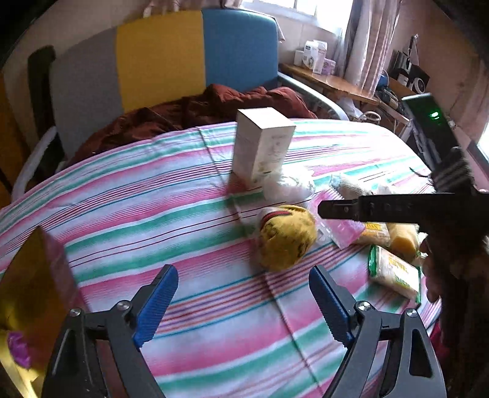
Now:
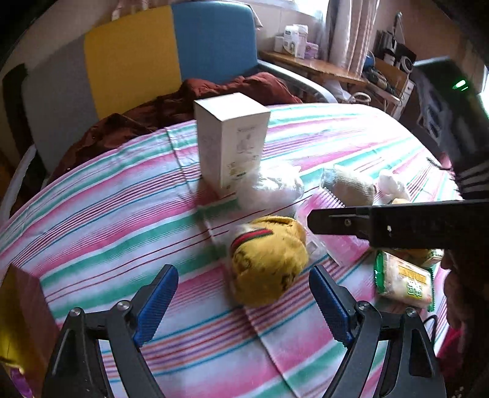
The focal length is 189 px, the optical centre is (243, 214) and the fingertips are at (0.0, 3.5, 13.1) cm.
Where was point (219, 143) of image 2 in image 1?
[256, 146]
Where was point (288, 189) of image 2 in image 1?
[303, 187]
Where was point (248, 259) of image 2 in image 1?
[275, 229]
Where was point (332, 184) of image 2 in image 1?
[337, 187]
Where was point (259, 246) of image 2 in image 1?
[283, 221]
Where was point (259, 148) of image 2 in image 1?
[283, 153]
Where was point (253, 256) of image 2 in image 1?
[279, 226]
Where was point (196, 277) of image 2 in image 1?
[226, 248]
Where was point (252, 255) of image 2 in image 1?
[278, 226]
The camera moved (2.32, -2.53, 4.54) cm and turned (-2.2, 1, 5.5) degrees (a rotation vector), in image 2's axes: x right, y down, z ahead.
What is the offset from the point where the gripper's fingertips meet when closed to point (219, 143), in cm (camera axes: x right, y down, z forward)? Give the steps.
In image 1: (256, 146)
Lens distortion: small
With the camera's turn undone = (256, 146) rotated by (2.2, -1, -5.5) degrees = (246, 137)
Disparity in x = 246 − 219 = 27 px
Pixels from centre = 246 − 243 = 3 px
Depth = (focal length × move right − pixels from centre × move ahead) / disparity = (189 × 2.32 − 3 × 4.54) / 27 = (438.48 − 13.62) / 27 = 424.86 / 27 = 15.7 cm
Right of the camera ≈ -2.1 cm
Down from the camera ≈ -6.3 cm
From the fingertips = (right, down, depth) − fingertips = (-2.1, -6.3, 15.7) − (0.0, 3.5, 13.1) = (-2.1, -9.8, 2.6) cm
Between the fingers? no
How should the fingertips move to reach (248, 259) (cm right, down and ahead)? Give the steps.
In image 1: (275, 229)
Lens distortion: small
With the camera's turn undone = (275, 229) rotated by (2.2, -1, -5.5) degrees = (272, 219)
Disparity in y = 219 − 259 = -40 px
Pixels from centre = 219 − 214 = 5 px
Depth = (focal length × move down − pixels from centre × move ahead) / disparity = (189 × (-2.53) − 5 × 4.54) / (-40) = (-478.17 − 22.7) / (-40) = -500.87 / (-40) = 12.5 cm
Right of the camera = (x − centre x) × depth / focal length = (248 − 243) × 12.5 / 189 = 0.3 cm
Down from the camera = (y − centre y) × depth / focal length = (259 − 214) × 12.5 / 189 = 3.0 cm
From the fingertips = (right, down, depth) − fingertips = (0.3, 3.0, 12.5) − (0.0, 3.5, 13.1) = (0.3, -0.5, -0.6) cm
Between the fingers? yes
